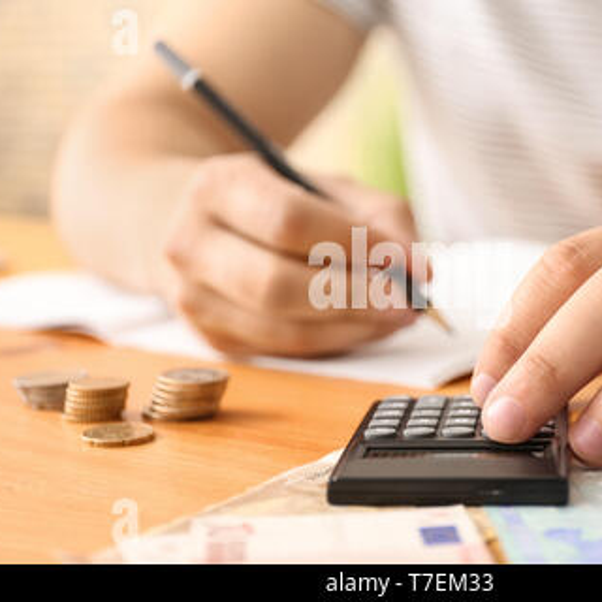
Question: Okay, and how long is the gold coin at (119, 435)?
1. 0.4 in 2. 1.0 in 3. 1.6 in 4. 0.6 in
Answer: 2

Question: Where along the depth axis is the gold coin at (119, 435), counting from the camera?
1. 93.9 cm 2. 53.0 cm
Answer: 2

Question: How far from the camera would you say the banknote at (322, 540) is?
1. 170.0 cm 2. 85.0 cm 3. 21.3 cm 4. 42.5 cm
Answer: 4

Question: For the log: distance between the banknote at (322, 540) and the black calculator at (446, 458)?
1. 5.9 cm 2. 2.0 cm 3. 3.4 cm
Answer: 1

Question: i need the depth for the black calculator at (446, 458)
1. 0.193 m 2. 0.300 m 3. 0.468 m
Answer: 3

